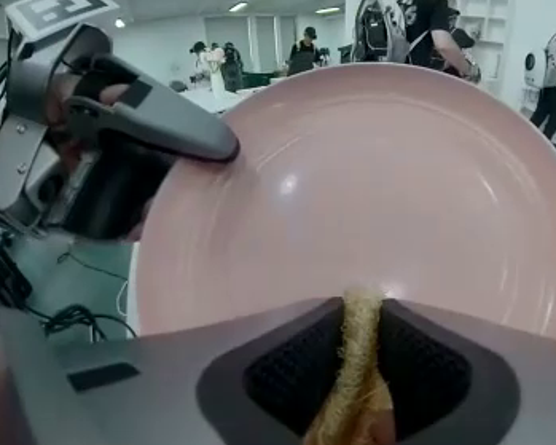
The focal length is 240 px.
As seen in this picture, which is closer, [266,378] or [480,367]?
[480,367]

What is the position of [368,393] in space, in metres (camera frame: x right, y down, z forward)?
(0.037, 0.085, 0.102)

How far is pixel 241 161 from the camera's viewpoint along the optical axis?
0.555 feet

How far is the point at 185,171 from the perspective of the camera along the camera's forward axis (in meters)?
0.158

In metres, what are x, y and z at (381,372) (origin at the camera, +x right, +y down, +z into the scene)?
(0.043, 0.073, 0.100)

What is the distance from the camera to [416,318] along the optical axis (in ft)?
0.264

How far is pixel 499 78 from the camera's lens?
69.34 inches

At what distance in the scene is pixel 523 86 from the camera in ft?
5.058

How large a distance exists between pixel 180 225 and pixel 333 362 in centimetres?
11.9

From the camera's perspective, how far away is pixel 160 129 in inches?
5.37

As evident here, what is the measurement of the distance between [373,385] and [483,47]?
12.057ft

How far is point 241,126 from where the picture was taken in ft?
0.536

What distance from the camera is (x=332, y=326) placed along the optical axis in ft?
0.336

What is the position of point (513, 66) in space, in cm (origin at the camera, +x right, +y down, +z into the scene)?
(268.2, -184.7, 152.5)

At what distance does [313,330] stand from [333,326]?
0.055 ft

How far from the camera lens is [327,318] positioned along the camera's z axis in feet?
0.326

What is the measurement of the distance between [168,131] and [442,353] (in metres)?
0.167

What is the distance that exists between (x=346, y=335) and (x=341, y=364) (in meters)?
0.015

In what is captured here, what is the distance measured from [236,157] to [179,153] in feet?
0.123
